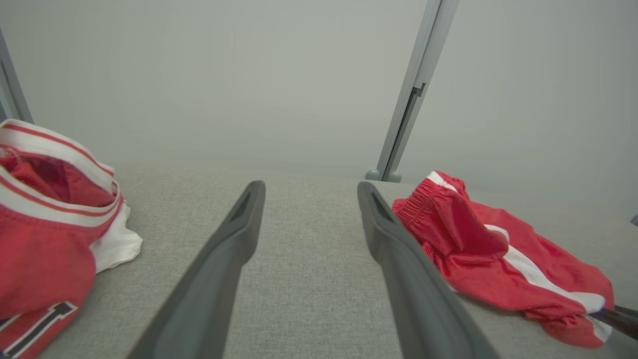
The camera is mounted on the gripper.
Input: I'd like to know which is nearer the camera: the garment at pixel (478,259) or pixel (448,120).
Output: garment at pixel (478,259)
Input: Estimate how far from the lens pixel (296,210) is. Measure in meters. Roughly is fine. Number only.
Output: 0.32
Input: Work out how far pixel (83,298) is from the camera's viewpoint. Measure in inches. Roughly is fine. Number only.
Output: 7
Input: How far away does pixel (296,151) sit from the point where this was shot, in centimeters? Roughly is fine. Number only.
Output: 69
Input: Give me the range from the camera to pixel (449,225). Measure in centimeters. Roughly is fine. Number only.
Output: 23
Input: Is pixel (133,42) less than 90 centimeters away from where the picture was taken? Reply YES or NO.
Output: YES
